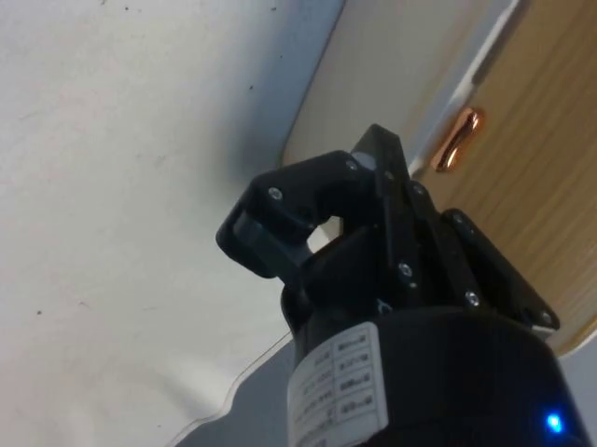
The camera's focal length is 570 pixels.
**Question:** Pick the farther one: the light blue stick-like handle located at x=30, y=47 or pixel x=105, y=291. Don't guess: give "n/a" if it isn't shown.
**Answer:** n/a

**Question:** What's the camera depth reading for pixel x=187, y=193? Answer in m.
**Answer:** 0.467 meters

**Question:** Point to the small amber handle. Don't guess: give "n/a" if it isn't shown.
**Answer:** x=459, y=138

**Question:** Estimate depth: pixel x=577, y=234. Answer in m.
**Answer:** 0.321 meters

